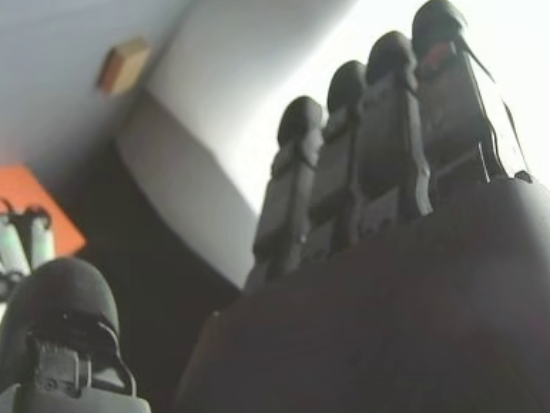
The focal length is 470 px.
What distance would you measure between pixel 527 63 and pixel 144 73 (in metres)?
0.349

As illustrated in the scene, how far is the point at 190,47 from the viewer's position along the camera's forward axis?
1.466 feet

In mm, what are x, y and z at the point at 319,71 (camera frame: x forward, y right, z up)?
(406, 40, 119)

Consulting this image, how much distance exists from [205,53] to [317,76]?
0.112 meters

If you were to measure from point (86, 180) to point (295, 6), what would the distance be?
16.33 inches

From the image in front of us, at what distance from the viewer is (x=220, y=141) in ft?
1.618

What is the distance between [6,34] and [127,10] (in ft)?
0.307

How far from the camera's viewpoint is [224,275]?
60.1 cm

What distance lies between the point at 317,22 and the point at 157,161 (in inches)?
10.67

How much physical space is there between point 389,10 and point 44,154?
35.9cm

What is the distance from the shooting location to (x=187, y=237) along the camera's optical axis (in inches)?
23.70

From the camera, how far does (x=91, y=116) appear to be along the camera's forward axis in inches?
18.76

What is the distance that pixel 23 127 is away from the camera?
0.399m

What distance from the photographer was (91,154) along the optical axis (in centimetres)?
58.2

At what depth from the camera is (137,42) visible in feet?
1.309

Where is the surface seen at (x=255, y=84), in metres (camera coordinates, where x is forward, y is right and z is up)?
(0.439, -0.018, 0.115)

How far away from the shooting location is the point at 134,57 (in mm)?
401

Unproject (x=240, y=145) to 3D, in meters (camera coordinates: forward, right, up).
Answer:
(0.488, -0.036, 0.063)
